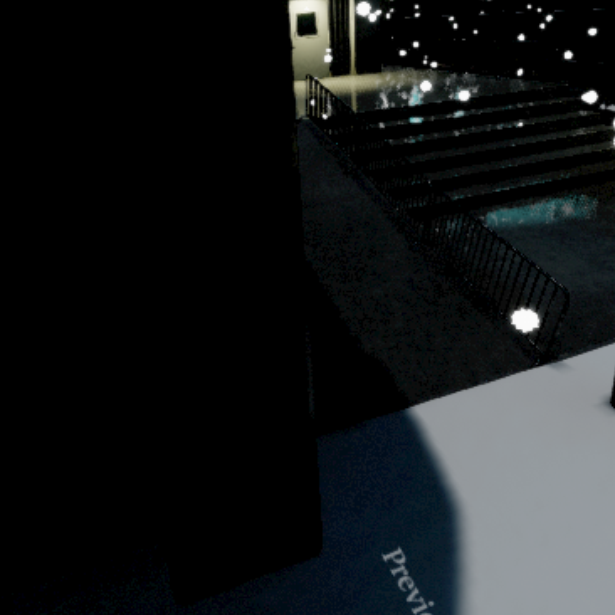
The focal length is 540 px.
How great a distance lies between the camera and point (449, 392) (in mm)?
5353

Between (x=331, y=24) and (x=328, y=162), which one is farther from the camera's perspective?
(x=331, y=24)

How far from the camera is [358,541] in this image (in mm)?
3971

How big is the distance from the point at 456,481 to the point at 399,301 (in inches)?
92.9

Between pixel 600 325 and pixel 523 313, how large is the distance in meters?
3.60

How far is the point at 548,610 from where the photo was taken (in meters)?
3.55

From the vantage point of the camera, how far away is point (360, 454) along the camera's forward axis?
183 inches

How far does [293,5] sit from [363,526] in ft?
50.6

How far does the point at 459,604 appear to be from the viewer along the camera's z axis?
3598 millimetres

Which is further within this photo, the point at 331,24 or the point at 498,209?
the point at 331,24

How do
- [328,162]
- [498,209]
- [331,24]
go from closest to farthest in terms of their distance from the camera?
1. [328,162]
2. [498,209]
3. [331,24]

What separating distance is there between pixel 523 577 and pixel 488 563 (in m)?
0.21

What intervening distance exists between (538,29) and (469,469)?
21.3m

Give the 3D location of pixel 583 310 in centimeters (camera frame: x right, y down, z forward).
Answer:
(322, -3, 648)

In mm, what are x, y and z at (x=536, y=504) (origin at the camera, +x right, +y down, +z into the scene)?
(1623, 1347, 4167)

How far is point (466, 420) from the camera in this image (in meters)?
4.91

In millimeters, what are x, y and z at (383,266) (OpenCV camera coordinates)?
(958, -563, 6778)

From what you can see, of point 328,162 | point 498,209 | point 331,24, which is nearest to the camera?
point 328,162

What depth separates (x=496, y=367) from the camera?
5617mm

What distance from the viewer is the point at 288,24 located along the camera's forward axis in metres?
2.26

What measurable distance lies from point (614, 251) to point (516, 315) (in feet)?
18.4

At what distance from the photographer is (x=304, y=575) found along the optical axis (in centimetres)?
378
